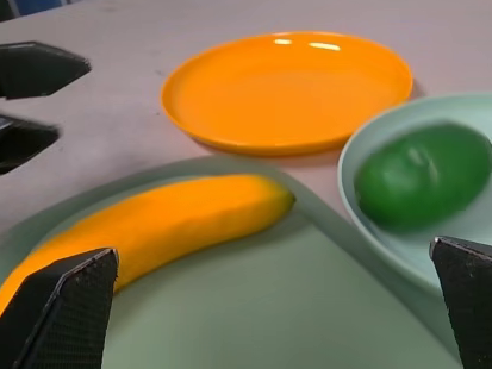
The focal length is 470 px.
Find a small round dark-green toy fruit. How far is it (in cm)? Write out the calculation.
Pixel: (424, 174)
Edge pixels: (407, 135), (445, 218)
Apparent size = √((445 − 407)² + (218 − 135)²) = 91 px
Physical size ≈ 4.7 cm
Depth = focal length × physical size / apparent size = 470 × 4.7 / 91 = 24.3 cm
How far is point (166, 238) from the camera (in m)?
0.23
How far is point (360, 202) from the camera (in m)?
0.26
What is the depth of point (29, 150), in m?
0.21
